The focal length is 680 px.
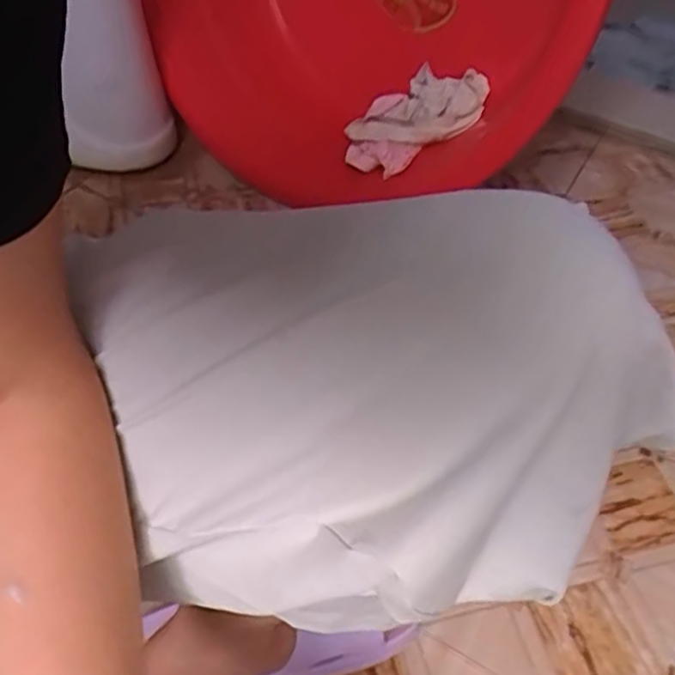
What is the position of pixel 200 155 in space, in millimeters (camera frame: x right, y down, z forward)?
(-203, -271, 1010)

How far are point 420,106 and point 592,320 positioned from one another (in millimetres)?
769

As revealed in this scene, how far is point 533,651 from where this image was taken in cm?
58.3

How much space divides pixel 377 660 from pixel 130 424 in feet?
1.176

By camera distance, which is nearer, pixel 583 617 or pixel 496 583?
pixel 496 583

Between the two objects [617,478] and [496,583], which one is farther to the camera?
[617,478]

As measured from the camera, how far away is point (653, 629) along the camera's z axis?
0.591 m

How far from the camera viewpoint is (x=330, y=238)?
292mm

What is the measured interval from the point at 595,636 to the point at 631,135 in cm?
78.6

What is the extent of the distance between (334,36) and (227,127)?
0.214 meters

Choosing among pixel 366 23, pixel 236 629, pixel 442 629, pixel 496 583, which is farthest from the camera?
pixel 366 23

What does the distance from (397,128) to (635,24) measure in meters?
1.074

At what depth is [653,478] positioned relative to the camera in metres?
0.695

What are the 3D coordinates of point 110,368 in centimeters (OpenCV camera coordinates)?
(-10.6, 1.5, 31.8)

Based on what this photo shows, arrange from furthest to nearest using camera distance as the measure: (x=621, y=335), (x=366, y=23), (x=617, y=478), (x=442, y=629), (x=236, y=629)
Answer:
(x=366, y=23) → (x=617, y=478) → (x=442, y=629) → (x=236, y=629) → (x=621, y=335)

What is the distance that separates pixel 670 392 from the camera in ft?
0.894

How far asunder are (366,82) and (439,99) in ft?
0.438

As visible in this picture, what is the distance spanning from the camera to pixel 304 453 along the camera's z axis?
0.899 ft

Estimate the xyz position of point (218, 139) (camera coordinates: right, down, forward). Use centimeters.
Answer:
(-17.7, -29.4, 101.1)

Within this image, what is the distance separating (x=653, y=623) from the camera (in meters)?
0.594

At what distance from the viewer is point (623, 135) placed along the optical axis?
1.051 m

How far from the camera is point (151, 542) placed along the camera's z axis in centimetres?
31.0
